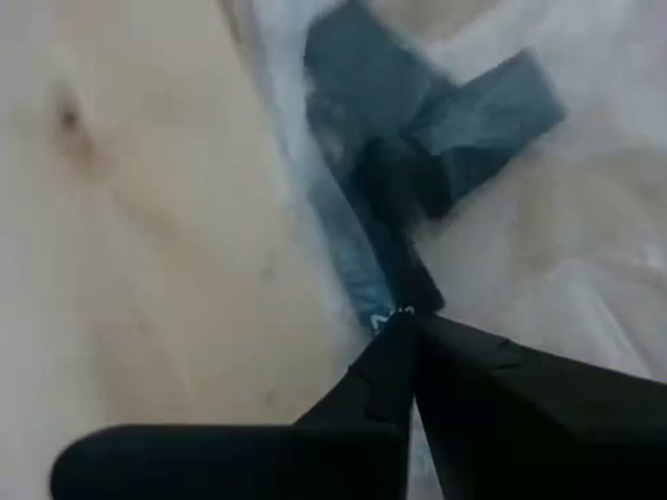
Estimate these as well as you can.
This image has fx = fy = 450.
what is distance between the point at (159, 360) and the point at (485, 120)
Report lengths in cm. 10.6cm
Guess how far the point at (159, 360) is from the lens. Report lengths in cm. 11.8cm
the depth at the point at (400, 197), in cm? 11.7cm
Quick one: depth of the point at (485, 120), in cm? 11.9cm
what depth is the point at (569, 140) at
Report lengths in cm. 11.8cm
the depth at the point at (544, 186), in cm? 11.7cm
